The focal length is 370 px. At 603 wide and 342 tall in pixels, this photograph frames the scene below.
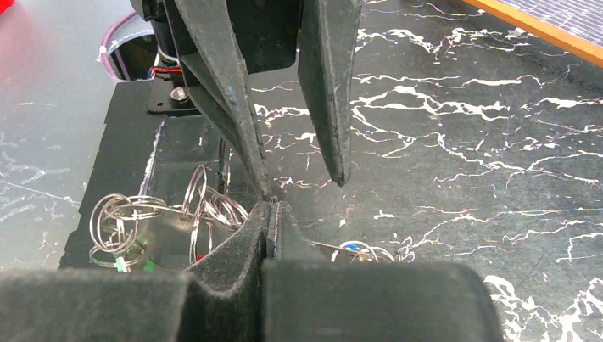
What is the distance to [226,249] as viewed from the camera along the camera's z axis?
9.3cm

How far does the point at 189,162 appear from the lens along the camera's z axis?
34.4 cm

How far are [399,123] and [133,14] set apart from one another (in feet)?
1.257

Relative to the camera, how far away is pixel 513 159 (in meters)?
0.343

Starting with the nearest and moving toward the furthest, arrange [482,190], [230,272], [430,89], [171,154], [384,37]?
[230,272], [482,190], [171,154], [430,89], [384,37]

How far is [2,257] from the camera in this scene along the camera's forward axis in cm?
28.5

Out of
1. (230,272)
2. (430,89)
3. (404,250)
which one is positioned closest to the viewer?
(230,272)

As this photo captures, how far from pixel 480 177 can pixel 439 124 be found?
69 mm

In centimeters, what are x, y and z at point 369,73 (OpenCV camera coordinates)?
(7.6, -11.0, 41.6)

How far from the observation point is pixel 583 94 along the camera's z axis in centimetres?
39.4

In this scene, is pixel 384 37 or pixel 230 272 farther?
pixel 384 37

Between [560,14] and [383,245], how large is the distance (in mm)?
417

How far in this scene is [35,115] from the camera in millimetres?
379

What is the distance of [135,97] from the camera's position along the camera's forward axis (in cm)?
39.4

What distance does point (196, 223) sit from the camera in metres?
0.289

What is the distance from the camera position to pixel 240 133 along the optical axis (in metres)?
0.149

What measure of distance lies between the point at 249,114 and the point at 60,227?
248 millimetres

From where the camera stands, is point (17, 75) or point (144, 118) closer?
point (144, 118)

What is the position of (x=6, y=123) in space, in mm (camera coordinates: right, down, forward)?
(-311, -50, 373)

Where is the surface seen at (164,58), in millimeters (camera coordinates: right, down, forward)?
(-155, -128, 409)

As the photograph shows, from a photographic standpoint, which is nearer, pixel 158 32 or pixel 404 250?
pixel 404 250

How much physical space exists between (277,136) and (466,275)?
0.331m
